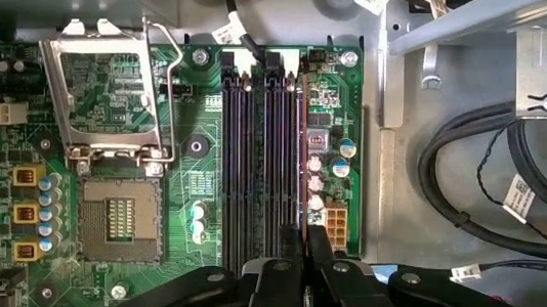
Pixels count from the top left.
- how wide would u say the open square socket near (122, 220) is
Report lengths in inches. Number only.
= 1.6
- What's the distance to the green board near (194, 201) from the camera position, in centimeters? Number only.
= 20.0
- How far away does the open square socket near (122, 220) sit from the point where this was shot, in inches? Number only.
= 7.8
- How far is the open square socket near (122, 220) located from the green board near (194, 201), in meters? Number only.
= 0.037
